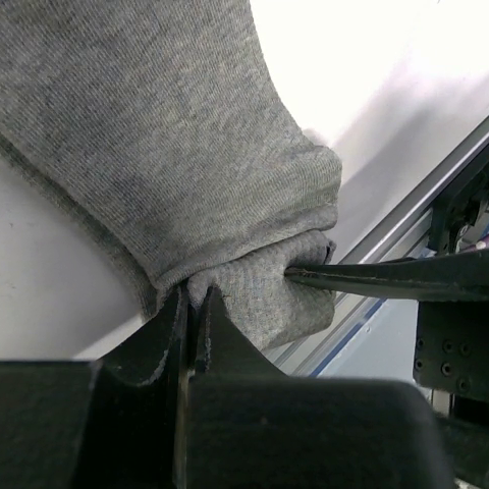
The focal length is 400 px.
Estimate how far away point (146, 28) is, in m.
0.10
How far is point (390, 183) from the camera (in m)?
0.24
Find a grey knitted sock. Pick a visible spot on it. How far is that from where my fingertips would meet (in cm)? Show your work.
Where the fingertips would meet: at (199, 294), depth: about 14.9 cm
Grey knitted sock: at (166, 132), depth: about 12.1 cm
Forward = object depth - fingertip depth = 12.1 - 14.9 = -2.8 cm
Right of the fingertips: about -0.9 cm
Down from the fingertips: about -5.2 cm
Straight-line distance = sqrt(forward^2 + right^2 + down^2) = sqrt((-2.8)^2 + (-0.9)^2 + (-5.2)^2) = 6.0 cm
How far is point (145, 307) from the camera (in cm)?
14.6
